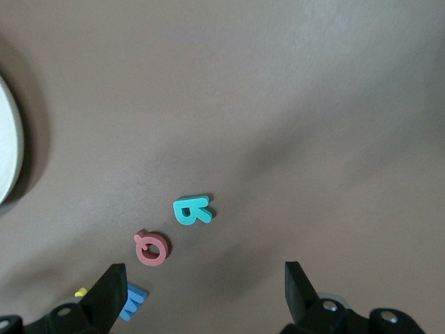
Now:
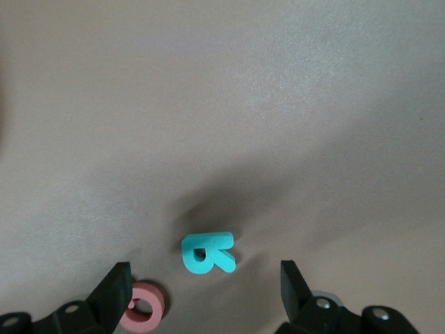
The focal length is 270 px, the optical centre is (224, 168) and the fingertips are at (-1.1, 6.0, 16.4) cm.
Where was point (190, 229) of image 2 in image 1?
[180, 194]
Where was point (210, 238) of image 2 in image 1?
[192, 200]
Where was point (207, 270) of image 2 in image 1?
[192, 222]
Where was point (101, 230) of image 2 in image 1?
[120, 200]
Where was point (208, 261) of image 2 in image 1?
[192, 216]
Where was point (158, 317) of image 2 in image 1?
[163, 256]
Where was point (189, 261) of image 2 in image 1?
[179, 217]
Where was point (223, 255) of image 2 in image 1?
[202, 211]
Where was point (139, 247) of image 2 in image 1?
[146, 209]
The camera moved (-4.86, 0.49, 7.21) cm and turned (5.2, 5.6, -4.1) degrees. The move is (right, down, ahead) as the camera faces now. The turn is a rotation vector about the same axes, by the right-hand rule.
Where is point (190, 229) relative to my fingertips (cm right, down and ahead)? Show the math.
In image 1: (180, 194)
Lens distortion: small
Corrected for the turn = (180, 194) rotated by (-5.2, -5.6, 4.1) degrees = (149, 216)
Shift in x = 149 − 190 = -41 px
Pixels from centre = 149 − 224 = -75 px
Depth = (focal length × move right − pixels from centre × move ahead) ÷ shift = (270 × (-4.86) − (-75) × 7.21) ÷ (-41) = (-1312.2 − (-540.75)) ÷ (-41) = -771.45 ÷ (-41) = 18.8 cm
Right of the camera = (x − centre x) × depth ÷ focal length = (190 − 224) × 18.8 ÷ 270 = -2.4 cm
Down from the camera = (y − centre y) × depth ÷ focal length = (229 − 168) × 18.8 ÷ 270 = 4.2 cm
From the fingertips = (right, down, depth) − fingertips = (-2.4, 4.2, 18.8) − (-1.1, 6.0, 16.4) = (-1.3, -1.8, 2.4) cm
Between the fingers? no
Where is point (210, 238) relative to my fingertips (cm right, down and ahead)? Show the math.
In image 1: (192, 200)
Lens distortion: small
Corrected for the turn = (192, 200) rotated by (-5.2, -5.6, 4.1) degrees = (161, 223)
Shift in x = 161 − 210 = -49 px
Pixels from centre = 161 − 224 = -63 px
Depth = (focal length × move right − pixels from centre × move ahead) ÷ shift = (270 × (-4.86) − (-63) × 7.21) ÷ (-49) = (-1312.2 − (-454.23)) ÷ (-49) = -857.97 ÷ (-49) = 17.5 cm
Right of the camera = (x − centre x) × depth ÷ focal length = (210 − 224) × 17.5 ÷ 270 = -0.9 cm
Down from the camera = (y − centre y) × depth ÷ focal length = (238 − 168) × 17.5 ÷ 270 = 4.5 cm
From the fingertips = (right, down, depth) − fingertips = (-0.9, 4.5, 17.5) − (-1.1, 6.0, 16.4) = (0.2, -1.5, 1.1) cm
Between the fingers? maybe
